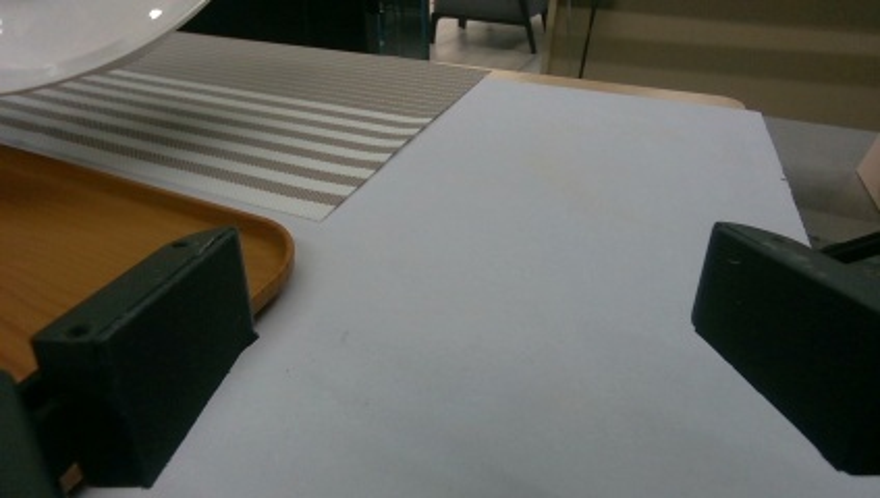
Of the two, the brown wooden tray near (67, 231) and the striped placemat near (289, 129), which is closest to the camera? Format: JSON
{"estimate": "brown wooden tray"}

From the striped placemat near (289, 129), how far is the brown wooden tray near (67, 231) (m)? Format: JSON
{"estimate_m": 0.156}

